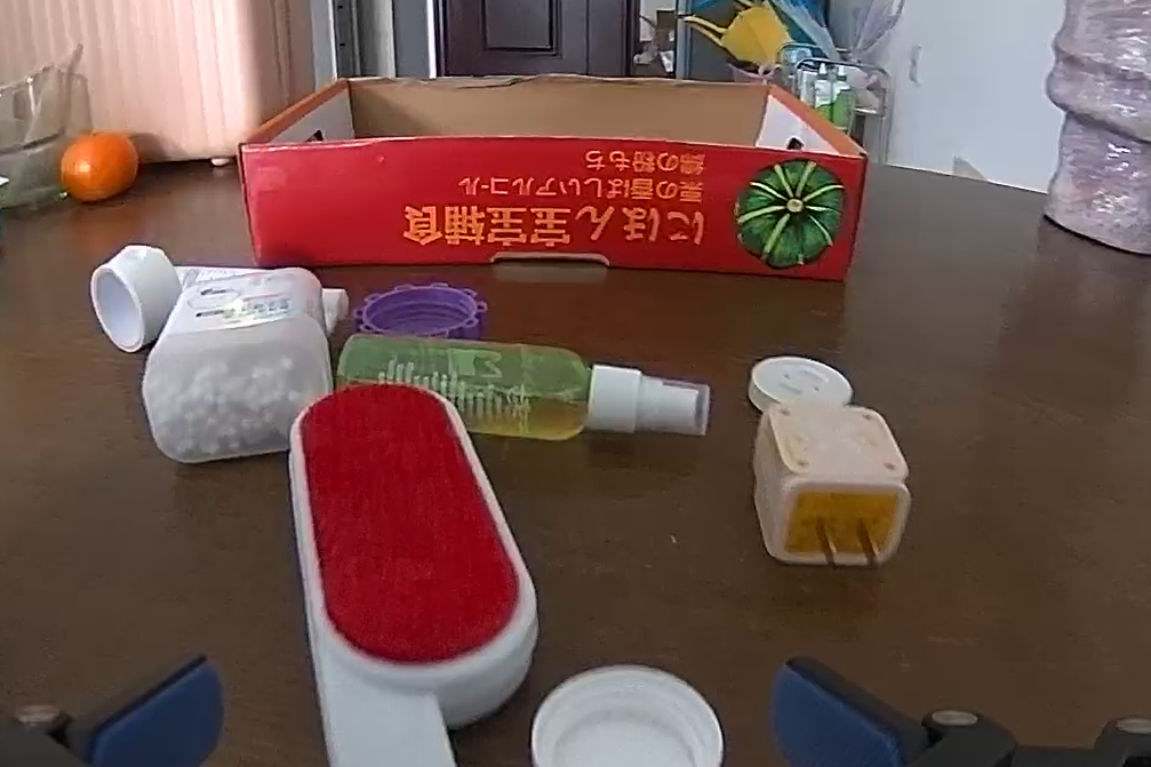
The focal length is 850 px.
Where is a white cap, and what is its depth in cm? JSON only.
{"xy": [626, 752], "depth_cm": 17.5}
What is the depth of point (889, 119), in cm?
185.7
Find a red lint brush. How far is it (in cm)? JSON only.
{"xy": [413, 541], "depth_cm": 21.3}
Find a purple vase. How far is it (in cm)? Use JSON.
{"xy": [1127, 95], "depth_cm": 45.1}
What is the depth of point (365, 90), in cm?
59.8
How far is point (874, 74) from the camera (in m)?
1.799
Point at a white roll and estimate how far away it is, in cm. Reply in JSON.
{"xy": [132, 295], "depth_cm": 34.8}
